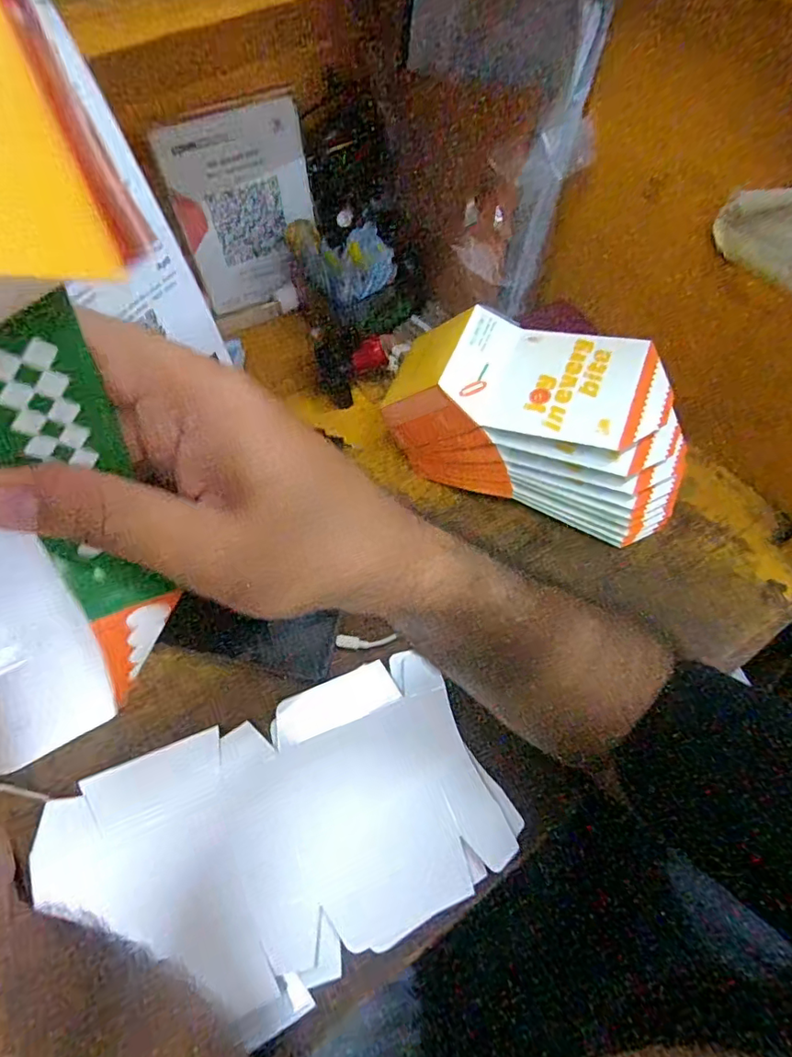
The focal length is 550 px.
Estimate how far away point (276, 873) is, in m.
0.392
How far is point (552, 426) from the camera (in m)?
0.437
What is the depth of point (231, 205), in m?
0.594
